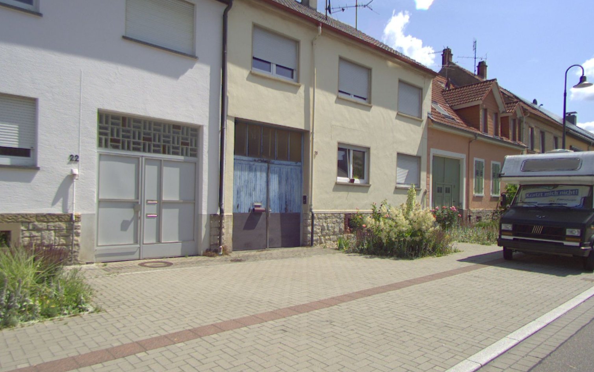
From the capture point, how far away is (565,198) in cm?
989

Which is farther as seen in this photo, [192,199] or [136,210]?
[192,199]

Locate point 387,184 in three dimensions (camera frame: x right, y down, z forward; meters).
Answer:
(3.45, -0.04, 15.36)

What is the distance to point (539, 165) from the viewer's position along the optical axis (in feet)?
33.1

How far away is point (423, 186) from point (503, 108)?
9.28 meters

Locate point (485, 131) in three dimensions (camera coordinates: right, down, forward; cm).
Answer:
(941, -258, 2038)

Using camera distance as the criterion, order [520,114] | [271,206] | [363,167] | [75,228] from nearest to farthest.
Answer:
[75,228], [271,206], [363,167], [520,114]

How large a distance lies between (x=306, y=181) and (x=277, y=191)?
3.65 ft

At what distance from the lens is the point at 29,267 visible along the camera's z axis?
487cm

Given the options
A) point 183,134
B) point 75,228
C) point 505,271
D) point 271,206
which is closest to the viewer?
point 75,228

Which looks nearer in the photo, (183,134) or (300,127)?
(183,134)

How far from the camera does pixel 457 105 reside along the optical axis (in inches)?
847

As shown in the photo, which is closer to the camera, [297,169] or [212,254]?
[212,254]

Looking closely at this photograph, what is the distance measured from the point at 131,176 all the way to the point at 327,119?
666 centimetres

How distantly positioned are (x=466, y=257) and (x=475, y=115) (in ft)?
41.8

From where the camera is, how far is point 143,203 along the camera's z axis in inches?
358

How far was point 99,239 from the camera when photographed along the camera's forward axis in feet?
27.6

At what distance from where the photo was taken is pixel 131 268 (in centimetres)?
786

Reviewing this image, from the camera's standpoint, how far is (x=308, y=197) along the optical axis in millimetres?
12529

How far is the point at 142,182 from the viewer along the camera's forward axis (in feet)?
29.7

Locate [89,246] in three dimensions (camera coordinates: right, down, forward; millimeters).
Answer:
(-4449, 1240, 8073)

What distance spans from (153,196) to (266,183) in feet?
11.7

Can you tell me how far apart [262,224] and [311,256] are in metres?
2.04
